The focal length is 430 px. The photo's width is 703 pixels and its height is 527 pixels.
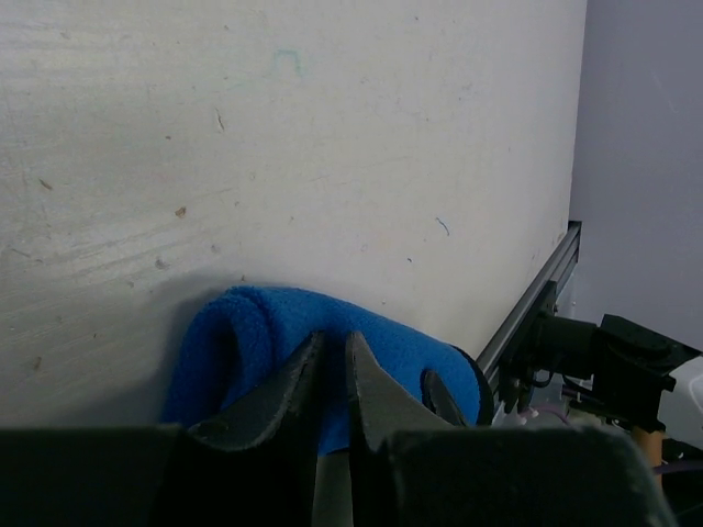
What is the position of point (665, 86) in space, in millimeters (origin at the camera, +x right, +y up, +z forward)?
(410, 242, 566)

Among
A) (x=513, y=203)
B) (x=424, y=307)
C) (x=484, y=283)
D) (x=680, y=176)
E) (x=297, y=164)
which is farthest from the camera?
(x=680, y=176)

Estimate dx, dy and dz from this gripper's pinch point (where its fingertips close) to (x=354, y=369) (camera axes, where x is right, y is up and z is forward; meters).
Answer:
(0.007, -0.001, -0.043)

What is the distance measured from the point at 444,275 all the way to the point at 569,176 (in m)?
0.429

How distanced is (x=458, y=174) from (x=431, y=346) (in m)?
0.138

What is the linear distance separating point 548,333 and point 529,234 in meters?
0.109

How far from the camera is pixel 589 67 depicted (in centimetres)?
60.3

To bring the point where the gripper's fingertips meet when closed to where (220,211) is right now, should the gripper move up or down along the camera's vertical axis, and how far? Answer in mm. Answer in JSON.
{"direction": "up", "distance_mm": 41}

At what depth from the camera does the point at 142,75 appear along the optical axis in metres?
0.105

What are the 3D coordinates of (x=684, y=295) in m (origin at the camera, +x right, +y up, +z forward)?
(0.501, -0.044, 0.650)

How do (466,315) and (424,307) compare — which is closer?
(424,307)

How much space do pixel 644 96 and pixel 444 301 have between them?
0.517 m

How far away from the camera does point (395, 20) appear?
19.3 cm

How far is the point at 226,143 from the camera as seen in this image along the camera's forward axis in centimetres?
12.8

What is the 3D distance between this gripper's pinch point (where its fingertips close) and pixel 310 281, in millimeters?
30

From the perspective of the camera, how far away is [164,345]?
120 mm

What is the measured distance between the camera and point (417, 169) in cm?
22.8

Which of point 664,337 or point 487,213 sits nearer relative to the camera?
point 487,213

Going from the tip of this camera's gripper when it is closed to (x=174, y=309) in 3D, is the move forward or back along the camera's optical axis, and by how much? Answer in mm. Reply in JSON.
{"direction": "back", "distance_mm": 27}

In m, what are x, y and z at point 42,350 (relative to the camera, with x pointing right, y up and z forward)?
(-0.071, -0.019, 0.096)

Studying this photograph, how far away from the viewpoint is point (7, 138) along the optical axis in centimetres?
8.5

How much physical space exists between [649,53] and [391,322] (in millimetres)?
622

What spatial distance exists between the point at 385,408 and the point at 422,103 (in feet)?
0.600

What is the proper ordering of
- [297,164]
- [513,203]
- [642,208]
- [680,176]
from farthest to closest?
1. [642,208]
2. [680,176]
3. [513,203]
4. [297,164]

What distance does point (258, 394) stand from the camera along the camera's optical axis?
9.1 cm

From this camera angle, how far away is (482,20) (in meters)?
0.272

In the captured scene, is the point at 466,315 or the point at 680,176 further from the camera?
the point at 680,176
